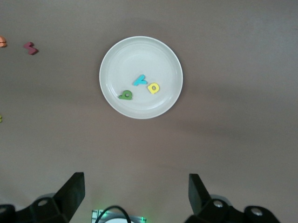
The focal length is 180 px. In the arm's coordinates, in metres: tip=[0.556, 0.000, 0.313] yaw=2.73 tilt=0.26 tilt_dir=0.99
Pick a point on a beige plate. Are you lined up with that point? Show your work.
Beige plate: pixel (163, 56)
Where the gripper would land: (149, 91)
Offset right in the image ≈ 0.033 m
Offset up in the image ≈ 0.085 m
Image right, in the arm's axes = (cos(yaw), sin(yaw)) = (cos(2.73), sin(2.73)) = (-0.916, 0.400)
Image up, in the arm's axes = (-sin(yaw), cos(yaw)) = (-0.400, -0.916)
Move = offset right × image right + offset up × image up = 0.033 × (-0.916, 0.400) + 0.085 × (-0.400, -0.916) = (-0.064, -0.065) m
Target = tip + move = (0.556, 0.000) + (-0.064, -0.065) = (0.492, -0.065) m
Length of the move = √((-0.064)² + (-0.065)²) = 0.091 m
Lined up (within 0.02 m)? 0.091 ≥ 0.02, so no
